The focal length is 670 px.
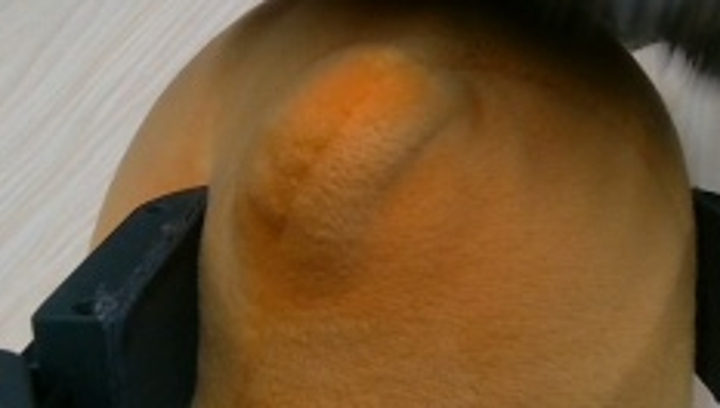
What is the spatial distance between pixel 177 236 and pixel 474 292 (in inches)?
1.33

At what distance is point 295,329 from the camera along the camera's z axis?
0.236ft

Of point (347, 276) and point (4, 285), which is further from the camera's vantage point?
point (4, 285)

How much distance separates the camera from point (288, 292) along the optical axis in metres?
0.07

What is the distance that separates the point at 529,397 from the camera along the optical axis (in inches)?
2.75

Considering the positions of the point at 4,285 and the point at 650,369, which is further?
the point at 4,285

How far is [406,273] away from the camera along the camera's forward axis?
70 millimetres

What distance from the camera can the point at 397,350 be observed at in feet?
0.23

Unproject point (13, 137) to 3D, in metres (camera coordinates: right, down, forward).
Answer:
(-0.143, -0.028, 0.282)

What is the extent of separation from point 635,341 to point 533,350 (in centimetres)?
1.2

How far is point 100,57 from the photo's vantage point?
32.2 centimetres

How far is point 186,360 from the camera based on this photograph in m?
0.08

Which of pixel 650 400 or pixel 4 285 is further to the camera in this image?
pixel 4 285

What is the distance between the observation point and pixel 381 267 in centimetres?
7.0

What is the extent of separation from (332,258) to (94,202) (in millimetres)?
199

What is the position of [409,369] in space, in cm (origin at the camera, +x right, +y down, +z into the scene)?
(0.5, 1.7, 7.0)

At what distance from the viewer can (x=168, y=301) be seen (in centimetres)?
7.4

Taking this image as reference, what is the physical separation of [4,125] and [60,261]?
96mm

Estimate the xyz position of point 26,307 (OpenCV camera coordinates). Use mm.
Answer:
(-104, 32, 213)

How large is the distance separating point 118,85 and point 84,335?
26.0cm
